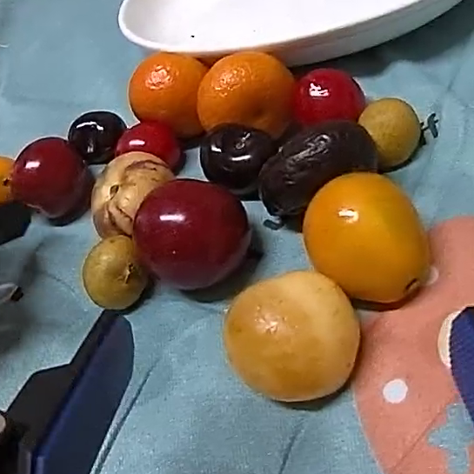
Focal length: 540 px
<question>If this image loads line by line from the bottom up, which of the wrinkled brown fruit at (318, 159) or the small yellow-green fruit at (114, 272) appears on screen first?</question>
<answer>the small yellow-green fruit</answer>
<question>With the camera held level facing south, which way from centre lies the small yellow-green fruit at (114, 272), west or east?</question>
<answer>east</answer>
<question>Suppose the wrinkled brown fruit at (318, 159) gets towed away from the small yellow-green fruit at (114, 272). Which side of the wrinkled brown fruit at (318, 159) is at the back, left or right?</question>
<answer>left</answer>
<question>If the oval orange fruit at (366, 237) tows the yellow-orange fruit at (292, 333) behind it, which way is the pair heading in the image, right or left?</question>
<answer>right</answer>
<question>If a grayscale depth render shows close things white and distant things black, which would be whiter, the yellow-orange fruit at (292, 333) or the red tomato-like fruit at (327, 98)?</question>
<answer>the yellow-orange fruit</answer>
